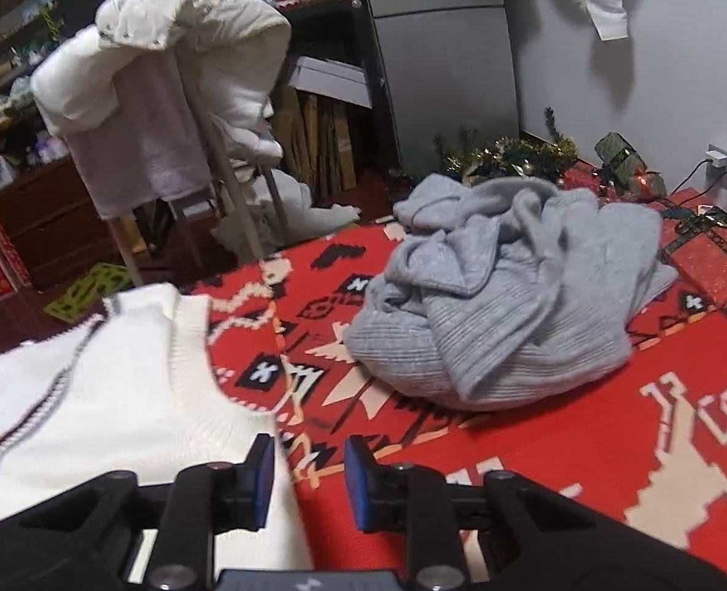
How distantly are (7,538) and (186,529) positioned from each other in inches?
1.23

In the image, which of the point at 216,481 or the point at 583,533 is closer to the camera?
the point at 583,533

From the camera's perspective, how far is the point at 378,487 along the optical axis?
0.308ft

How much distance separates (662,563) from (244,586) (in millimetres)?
63

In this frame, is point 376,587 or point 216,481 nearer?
point 376,587

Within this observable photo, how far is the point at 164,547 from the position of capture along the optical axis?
0.186ft

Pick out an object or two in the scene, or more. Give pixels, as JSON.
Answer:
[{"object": "blanket", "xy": [631, 453]}, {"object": "crumpled grey sweater", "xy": [501, 298]}]

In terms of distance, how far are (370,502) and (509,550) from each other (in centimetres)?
3.5

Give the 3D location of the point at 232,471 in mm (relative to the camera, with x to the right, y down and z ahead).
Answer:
(-29, 39, 93)

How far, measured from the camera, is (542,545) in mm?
59

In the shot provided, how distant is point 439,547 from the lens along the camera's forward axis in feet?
0.203

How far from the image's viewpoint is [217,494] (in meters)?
0.086

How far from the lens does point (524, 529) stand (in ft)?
0.211

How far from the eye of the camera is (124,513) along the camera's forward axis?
6.8cm

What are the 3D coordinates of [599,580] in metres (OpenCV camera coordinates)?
(0.035, 0.038, 0.048)

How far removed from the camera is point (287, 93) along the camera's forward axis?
1303 millimetres

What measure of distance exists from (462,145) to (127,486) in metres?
1.528
